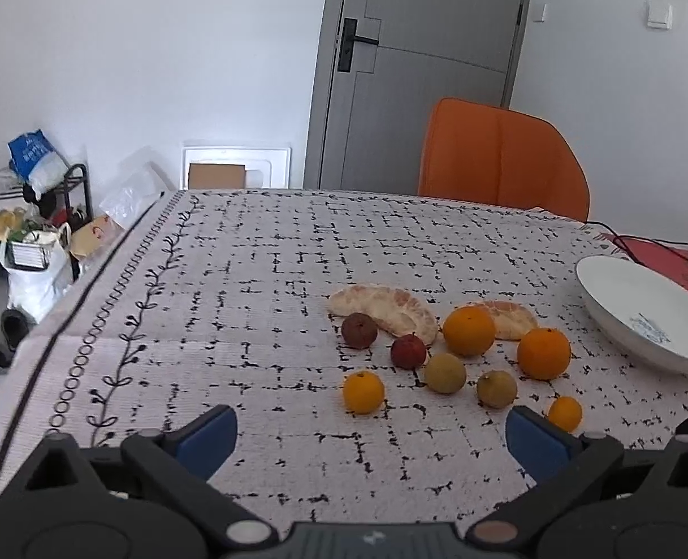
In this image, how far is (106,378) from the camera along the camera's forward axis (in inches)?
9.35

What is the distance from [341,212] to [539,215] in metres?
0.352

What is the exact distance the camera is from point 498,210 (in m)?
0.636

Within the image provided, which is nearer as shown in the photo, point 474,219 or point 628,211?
point 474,219

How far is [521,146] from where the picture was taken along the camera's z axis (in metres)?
0.906

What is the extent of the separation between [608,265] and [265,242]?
1.267 ft

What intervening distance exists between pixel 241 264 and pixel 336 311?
0.373ft

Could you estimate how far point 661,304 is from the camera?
0.392 meters

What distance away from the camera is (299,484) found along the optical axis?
0.194 m

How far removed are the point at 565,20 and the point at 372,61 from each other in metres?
0.817

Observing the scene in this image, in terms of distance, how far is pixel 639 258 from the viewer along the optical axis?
58.0 cm

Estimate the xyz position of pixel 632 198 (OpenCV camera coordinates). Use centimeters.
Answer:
(85.9, -26.2, 103.5)

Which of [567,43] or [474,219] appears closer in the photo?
[474,219]

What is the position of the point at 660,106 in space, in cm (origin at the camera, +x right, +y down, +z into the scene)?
(89.4, -52.5, 88.1)

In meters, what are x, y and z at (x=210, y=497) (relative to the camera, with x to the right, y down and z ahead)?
(-0.025, 0.039, 0.066)

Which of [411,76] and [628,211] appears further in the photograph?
[411,76]

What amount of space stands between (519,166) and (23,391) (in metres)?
1.002

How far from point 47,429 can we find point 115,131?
5.728 feet

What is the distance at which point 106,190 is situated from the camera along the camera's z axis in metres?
1.655

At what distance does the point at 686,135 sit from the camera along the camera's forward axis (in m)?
0.805

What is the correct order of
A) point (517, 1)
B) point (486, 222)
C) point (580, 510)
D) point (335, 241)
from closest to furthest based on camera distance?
point (580, 510), point (335, 241), point (486, 222), point (517, 1)

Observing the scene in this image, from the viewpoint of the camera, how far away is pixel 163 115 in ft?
5.135

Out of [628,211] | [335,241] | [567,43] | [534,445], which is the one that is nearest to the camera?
[534,445]
